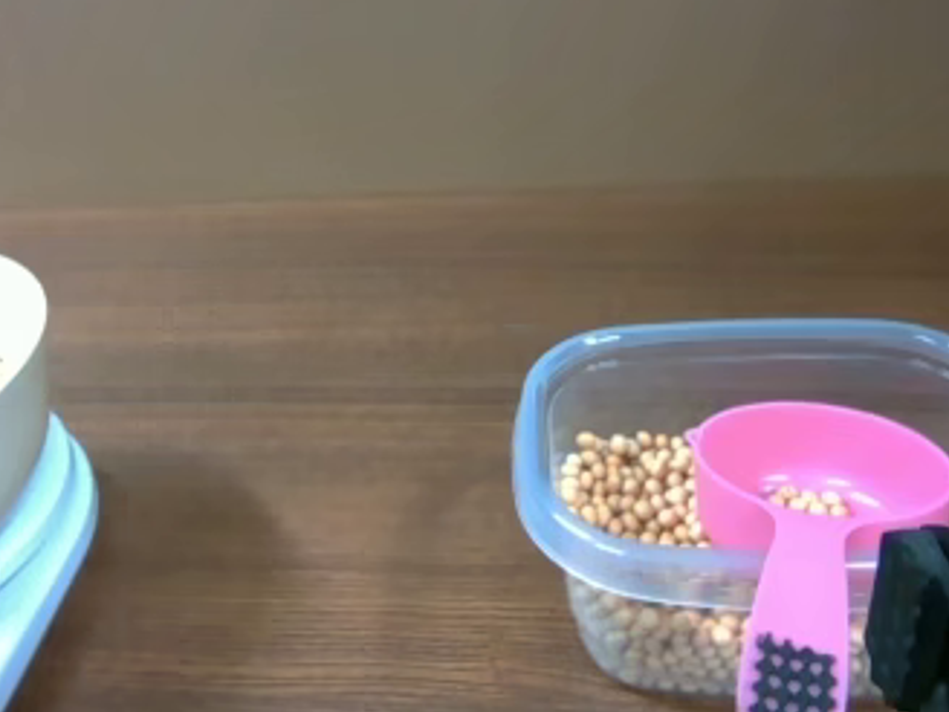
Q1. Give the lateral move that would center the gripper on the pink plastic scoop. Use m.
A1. 0.107 m right.

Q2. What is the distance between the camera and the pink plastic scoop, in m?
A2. Approx. 0.309 m.

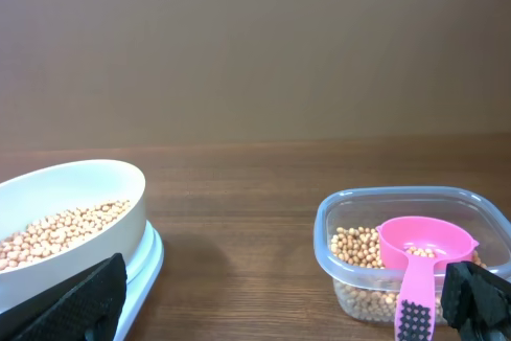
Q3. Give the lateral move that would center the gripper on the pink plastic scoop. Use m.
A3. 0.121 m right.

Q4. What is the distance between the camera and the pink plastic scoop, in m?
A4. Approx. 0.307 m.

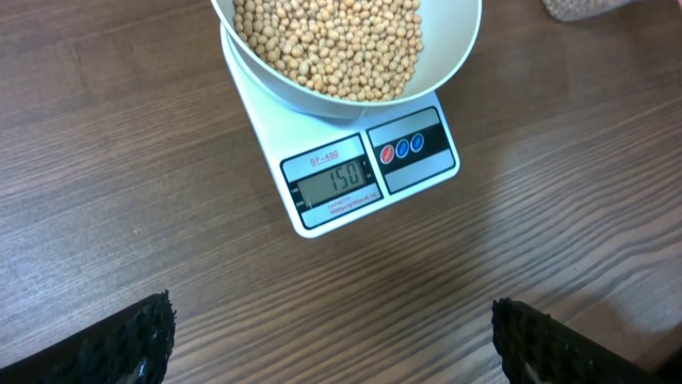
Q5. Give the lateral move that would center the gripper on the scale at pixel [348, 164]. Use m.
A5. 0.006 m right.

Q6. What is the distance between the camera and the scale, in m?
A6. Approx. 0.267 m.

